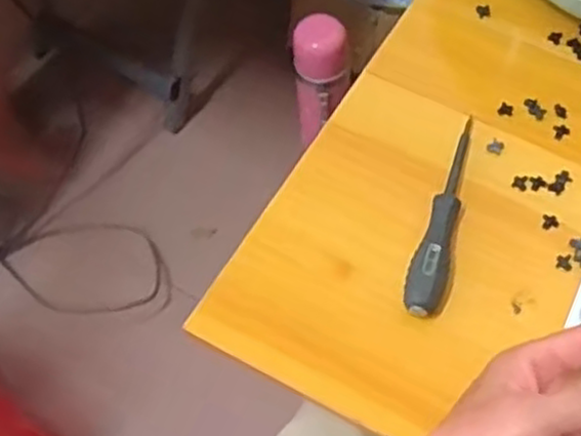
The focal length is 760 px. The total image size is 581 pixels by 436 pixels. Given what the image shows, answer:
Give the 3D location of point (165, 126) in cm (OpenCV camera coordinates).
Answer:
(-16.5, -12.3, 106.8)

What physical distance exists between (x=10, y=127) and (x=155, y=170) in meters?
0.192

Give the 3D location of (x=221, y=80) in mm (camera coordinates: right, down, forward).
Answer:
(-92, -193, 1101)

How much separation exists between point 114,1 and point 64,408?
58.3 centimetres

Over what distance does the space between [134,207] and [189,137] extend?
4.79 inches

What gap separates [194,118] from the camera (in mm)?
1088

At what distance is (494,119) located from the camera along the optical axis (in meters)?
0.490

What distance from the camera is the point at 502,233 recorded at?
45.5 centimetres

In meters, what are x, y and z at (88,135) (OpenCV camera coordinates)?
(-0.253, -0.103, 1.017)

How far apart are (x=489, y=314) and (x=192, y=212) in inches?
28.25

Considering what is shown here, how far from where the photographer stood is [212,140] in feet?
3.603

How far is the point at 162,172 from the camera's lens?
1.076 m

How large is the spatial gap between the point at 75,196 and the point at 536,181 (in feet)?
2.293

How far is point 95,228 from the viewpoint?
103.9cm

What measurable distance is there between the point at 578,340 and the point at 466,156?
0.530ft

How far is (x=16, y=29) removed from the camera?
880mm

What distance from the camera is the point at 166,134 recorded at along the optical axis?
1072mm

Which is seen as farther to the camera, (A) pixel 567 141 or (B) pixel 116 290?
(B) pixel 116 290

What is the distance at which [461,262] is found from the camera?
45.0 cm
